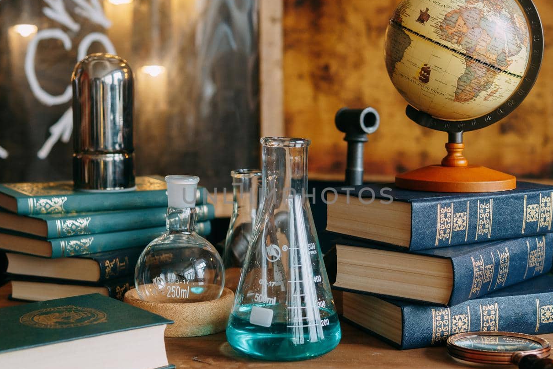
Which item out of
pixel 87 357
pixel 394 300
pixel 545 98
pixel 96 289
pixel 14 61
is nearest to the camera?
pixel 87 357

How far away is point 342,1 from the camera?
2021mm

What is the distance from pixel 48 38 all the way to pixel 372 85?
958 millimetres

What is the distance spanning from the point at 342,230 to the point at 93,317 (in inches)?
13.0

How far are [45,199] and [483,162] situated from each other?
1.44 m

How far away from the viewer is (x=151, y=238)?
101 centimetres

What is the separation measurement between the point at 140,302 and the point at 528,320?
487 mm

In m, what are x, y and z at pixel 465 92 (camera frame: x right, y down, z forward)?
(0.24, -0.12, 0.83)

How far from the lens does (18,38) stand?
1566 mm

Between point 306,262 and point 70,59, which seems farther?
point 70,59

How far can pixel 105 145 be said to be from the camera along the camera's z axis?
1034 millimetres

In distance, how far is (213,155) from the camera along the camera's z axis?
164 centimetres

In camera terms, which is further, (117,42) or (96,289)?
(117,42)

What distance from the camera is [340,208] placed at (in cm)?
85

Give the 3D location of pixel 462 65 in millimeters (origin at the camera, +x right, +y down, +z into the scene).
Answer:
(230, -148, 804)

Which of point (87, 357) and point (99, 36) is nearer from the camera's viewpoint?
point (87, 357)

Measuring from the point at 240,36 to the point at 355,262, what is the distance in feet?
3.17

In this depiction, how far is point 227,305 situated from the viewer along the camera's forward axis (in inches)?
32.3

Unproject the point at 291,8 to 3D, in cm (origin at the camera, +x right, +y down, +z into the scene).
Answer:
(5, -55, 204)

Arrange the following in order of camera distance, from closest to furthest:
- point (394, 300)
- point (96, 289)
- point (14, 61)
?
point (394, 300), point (96, 289), point (14, 61)

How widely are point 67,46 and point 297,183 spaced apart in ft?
3.38

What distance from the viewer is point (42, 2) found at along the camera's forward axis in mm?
1565

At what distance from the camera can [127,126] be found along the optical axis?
106 cm
